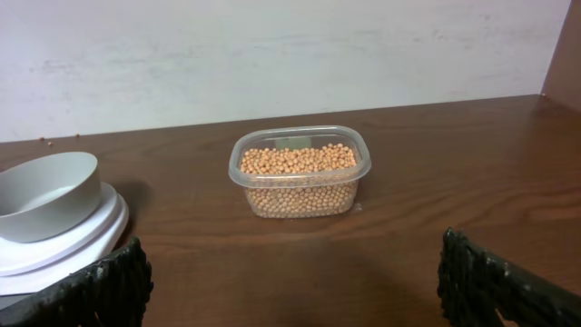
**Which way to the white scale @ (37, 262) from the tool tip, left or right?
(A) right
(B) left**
B

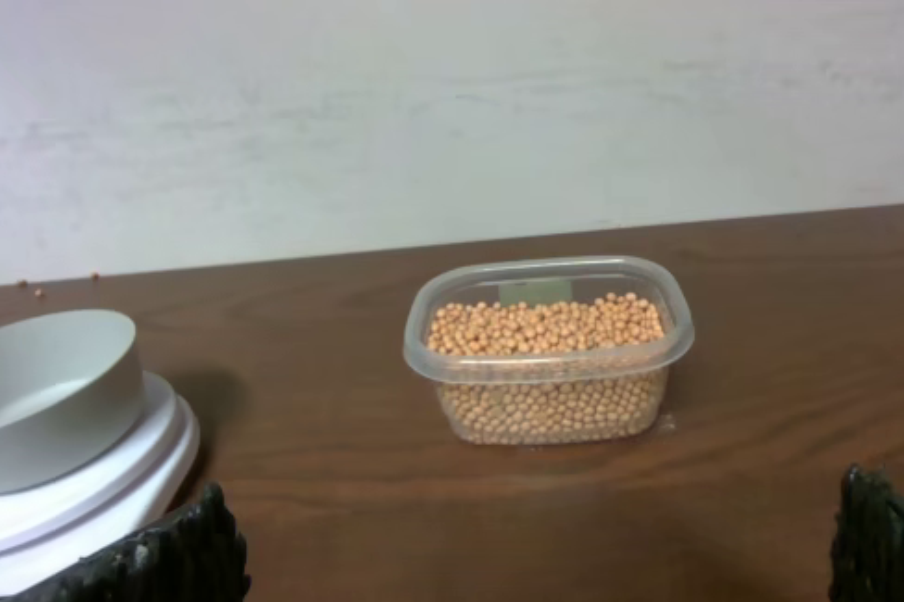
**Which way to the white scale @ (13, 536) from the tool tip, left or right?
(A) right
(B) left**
B

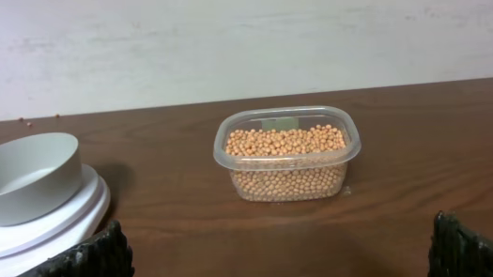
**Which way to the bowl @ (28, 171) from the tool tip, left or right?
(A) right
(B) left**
B

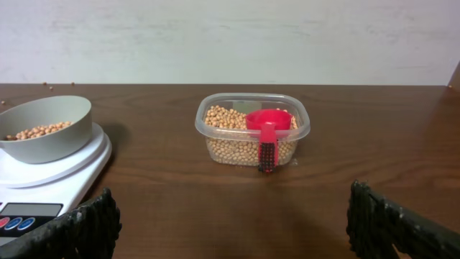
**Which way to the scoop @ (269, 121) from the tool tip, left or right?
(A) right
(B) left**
A

